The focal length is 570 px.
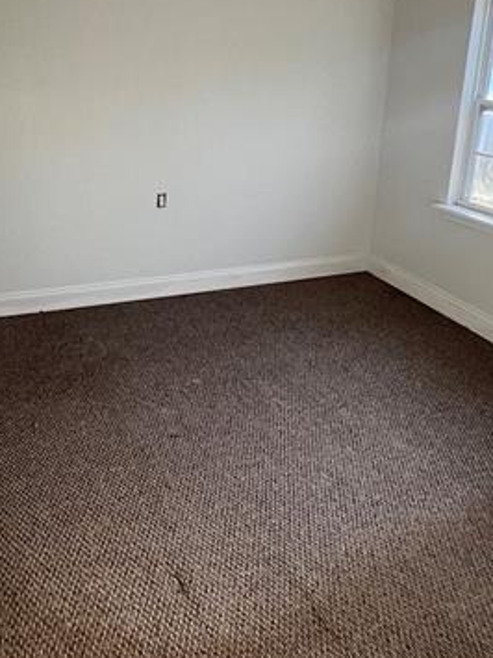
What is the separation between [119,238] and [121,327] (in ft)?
1.81

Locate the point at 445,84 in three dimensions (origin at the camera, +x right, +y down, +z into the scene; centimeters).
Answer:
(120, -150, 349)

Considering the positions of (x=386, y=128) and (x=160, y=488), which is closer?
(x=160, y=488)

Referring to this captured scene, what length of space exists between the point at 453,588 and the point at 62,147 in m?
2.56

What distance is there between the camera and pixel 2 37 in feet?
8.55

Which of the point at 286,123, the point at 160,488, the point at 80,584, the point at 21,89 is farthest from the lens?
the point at 286,123

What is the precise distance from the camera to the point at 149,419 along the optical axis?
105 inches

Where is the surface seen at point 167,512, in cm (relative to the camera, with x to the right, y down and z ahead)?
(-30, 61, 223)

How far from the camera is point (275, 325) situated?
11.7ft

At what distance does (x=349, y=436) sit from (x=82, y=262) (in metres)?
1.76

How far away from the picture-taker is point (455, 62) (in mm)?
3397

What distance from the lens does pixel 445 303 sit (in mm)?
3872

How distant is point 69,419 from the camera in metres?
2.59

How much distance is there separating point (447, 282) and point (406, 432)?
1.36m

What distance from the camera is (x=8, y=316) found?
10.8ft

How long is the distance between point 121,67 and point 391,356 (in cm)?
218

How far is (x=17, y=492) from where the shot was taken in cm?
220

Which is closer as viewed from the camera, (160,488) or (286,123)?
(160,488)

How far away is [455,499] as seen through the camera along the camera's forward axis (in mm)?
2521

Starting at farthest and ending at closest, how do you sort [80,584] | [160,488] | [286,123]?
[286,123] → [160,488] → [80,584]

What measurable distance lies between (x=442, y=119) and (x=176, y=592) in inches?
117

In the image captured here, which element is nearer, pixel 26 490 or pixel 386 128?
pixel 26 490

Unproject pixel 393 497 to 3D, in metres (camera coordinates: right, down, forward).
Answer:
(0.51, 0.57, 2.48)
